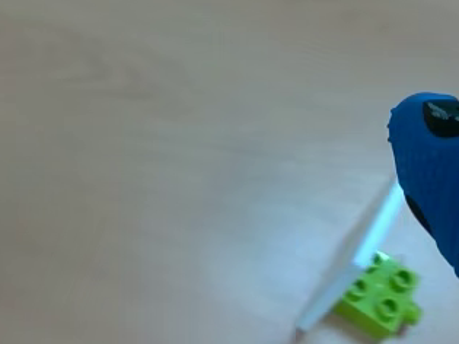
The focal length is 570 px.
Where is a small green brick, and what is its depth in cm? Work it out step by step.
Pixel: (379, 305)
Edge pixels: (366, 330), (405, 269)
Size in pixels = √((405 - 366)² + (330 - 269)²) = 72 px
Physical size ≈ 3.6 cm
Distance = focal length × physical size / size in pixels = 570 × 3.6 / 72 = 28.5 cm
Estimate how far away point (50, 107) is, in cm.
34.8
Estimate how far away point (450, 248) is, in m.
0.10
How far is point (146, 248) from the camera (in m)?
0.30
